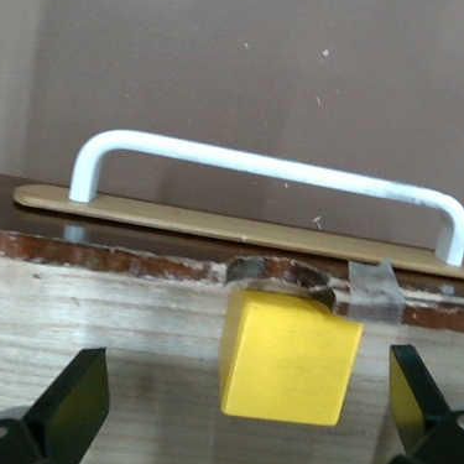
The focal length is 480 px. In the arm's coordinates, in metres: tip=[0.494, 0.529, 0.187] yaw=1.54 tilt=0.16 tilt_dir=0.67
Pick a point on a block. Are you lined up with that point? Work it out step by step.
Block: pixel (290, 356)
Going straight down, the gripper lands at: (246, 325)
Offset right in the picture ≈ 0.016 m
Offset up in the picture ≈ -0.015 m
Picture right, in the arm's axes = (cos(yaw), sin(yaw)) = (cos(1.54), sin(1.54)) = (0.031, 1.000)
Picture up, in the arm's axes = (-sin(yaw), cos(yaw)) = (-1.000, 0.031)
Move = offset right × picture right + offset up × picture up = 0.016 × (0.031, 1.000) + (-0.015) × (-1.000, 0.031) = (0.015, 0.016) m
Goal = tip + move = (0.494, 0.529) + (0.015, 0.016) = (0.509, 0.545) m
Distance to move = √(0.015² + 0.016²) = 0.022 m
Lined up (within 0.02 m)? 0.022 ≥ 0.02, so no
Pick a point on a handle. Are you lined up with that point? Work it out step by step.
Handle: pixel (272, 167)
Going straight down, the gripper lands at: (246, 325)
Offset right in the picture ≈ 0.012 m
Offset up in the picture ≈ 0.056 m
Picture right, in the arm's axes = (cos(yaw), sin(yaw)) = (cos(1.54), sin(1.54)) = (0.031, 1.000)
Picture up, in the arm's axes = (-sin(yaw), cos(yaw)) = (-1.000, 0.031)
Move = offset right × picture right + offset up × picture up = 0.012 × (0.031, 1.000) + 0.056 × (-1.000, 0.031) = (-0.056, 0.014) m
Goal = tip + move = (0.494, 0.529) + (-0.056, 0.014) = (0.438, 0.543) m
Distance to move = √((-0.056)² + 0.014²) = 0.058 m
Lined up (within 0.02 m)? 0.058 ≥ 0.02, so no
